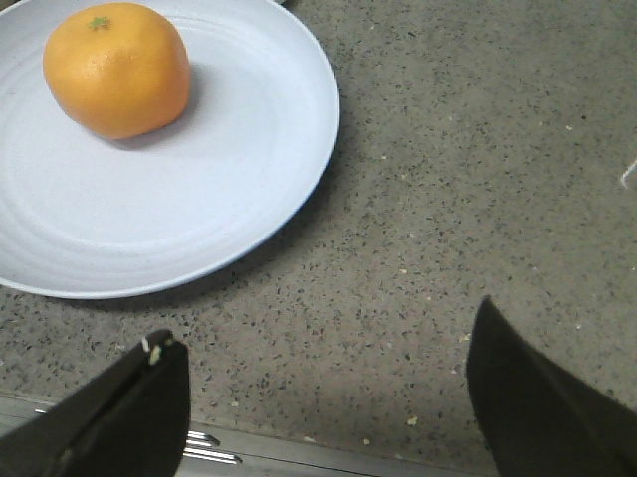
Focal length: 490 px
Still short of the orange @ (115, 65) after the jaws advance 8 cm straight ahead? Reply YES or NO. YES
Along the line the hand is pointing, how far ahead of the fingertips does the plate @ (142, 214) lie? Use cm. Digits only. 15.2
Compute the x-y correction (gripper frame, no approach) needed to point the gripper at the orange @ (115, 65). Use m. 0.102 left and 0.060 up
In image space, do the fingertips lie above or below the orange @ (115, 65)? below
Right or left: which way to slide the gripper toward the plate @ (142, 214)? left
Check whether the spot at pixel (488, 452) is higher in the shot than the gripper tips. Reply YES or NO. NO
